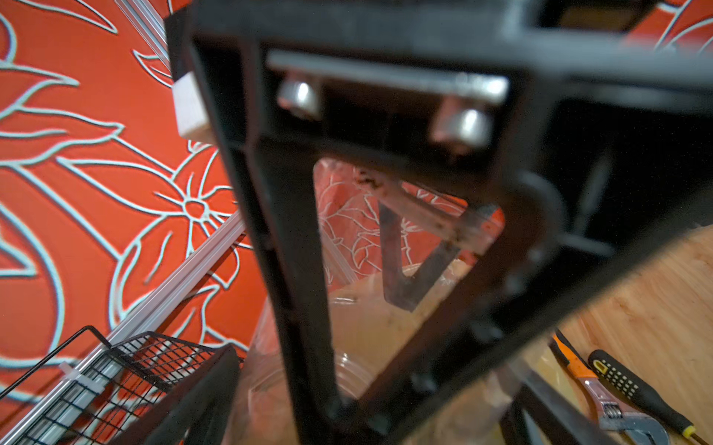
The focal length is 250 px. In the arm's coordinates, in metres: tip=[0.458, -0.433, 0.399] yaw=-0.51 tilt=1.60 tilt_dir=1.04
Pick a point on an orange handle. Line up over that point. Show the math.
Orange handle: at (560, 346)
Going straight down, the gripper lands: below the image
Offset right in the image ≈ 0.117 m
Offset up in the image ≈ 0.198 m
Image right, in the arm's axes = (cos(yaw), sin(yaw)) = (cos(-0.51), sin(-0.51)) = (0.873, -0.488)
Image up, in the arm's axes = (-sin(yaw), cos(yaw)) = (0.488, 0.873)
Move = offset right * image right + offset up * image up = 0.117 * (0.873, -0.488) + 0.198 * (0.488, 0.873) = (0.199, 0.116) m
Goal = tip + move = (0.458, -0.433) + (0.199, 0.116) = (0.657, -0.317) m
Length of the move = sqrt(0.199^2 + 0.116^2) = 0.230 m
Already lined up (within 0.02 m)? 0.230 >= 0.02, so no
